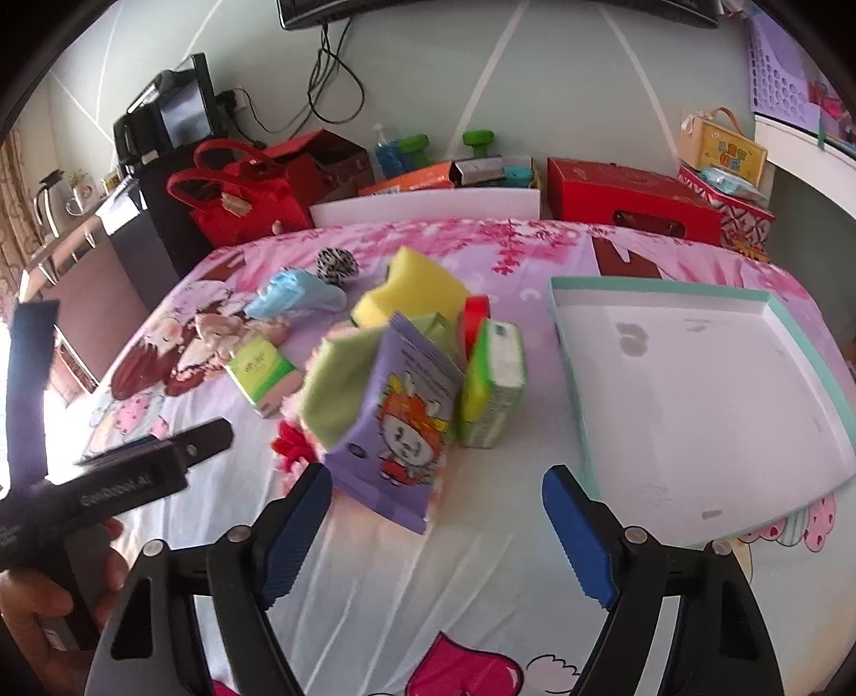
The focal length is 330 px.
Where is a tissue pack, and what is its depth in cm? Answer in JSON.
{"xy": [494, 387], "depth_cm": 15.8}
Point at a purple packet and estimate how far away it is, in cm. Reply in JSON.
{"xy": [402, 422], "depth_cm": 15.0}
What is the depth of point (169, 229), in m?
0.500
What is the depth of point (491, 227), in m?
0.411
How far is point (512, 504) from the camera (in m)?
0.170
